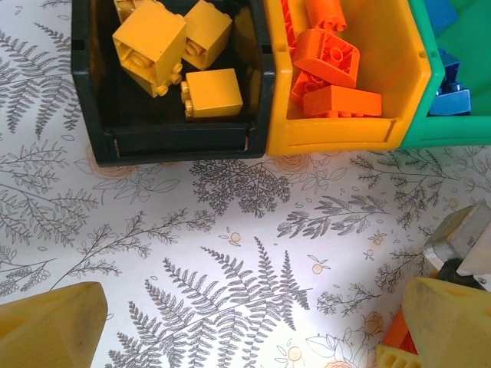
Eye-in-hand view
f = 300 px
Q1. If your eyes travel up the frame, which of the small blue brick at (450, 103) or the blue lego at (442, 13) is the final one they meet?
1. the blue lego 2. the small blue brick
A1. 1

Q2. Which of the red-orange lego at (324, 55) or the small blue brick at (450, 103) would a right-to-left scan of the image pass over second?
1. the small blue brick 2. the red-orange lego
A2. 2

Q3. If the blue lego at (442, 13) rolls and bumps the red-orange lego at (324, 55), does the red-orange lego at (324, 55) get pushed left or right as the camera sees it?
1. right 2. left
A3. 2

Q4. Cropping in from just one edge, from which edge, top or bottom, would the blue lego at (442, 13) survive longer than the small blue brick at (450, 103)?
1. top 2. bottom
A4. 2

